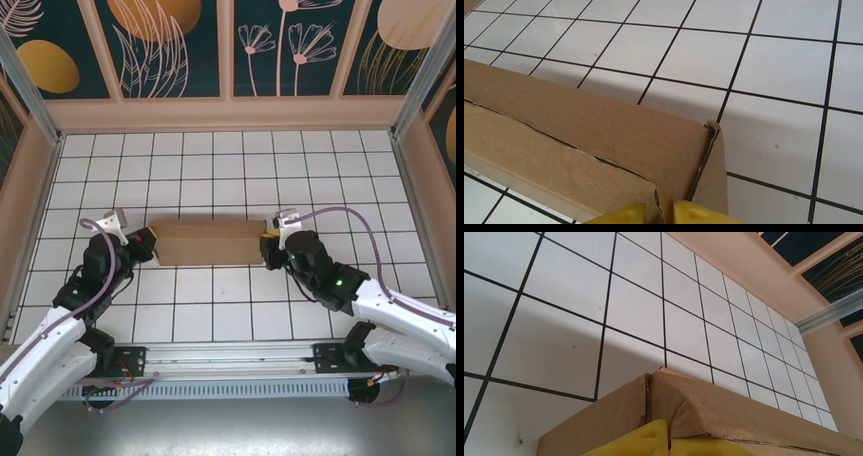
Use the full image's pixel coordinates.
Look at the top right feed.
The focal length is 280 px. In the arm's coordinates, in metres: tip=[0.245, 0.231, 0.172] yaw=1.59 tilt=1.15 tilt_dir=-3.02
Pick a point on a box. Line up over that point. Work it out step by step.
Box: at (569, 133)
Where the gripper would land: (660, 218)
Error right in the picture ~ -0.041 m
Error up in the picture ~ 0.042 m
Picture right, in the arm's axes = (cos(yaw), sin(yaw)) = (cos(1.59), sin(1.59)) = (-0.019, 1.000)
Picture up, in the arm's axes = (-sin(yaw), cos(yaw)) = (-1.000, -0.019)
Move = error right * picture right + error up * picture up = -0.041 * (-0.019, 1.000) + 0.042 * (-1.000, -0.019) = (-0.041, -0.042) m
New position = tip + move = (0.245, 0.231) + (-0.041, -0.042) = (0.204, 0.189) m
Distance to move = sqrt((-0.041)**2 + (-0.042)**2) = 0.059 m
Lined up to begin with (within 0.02 m)? 0.059 >= 0.02, so no
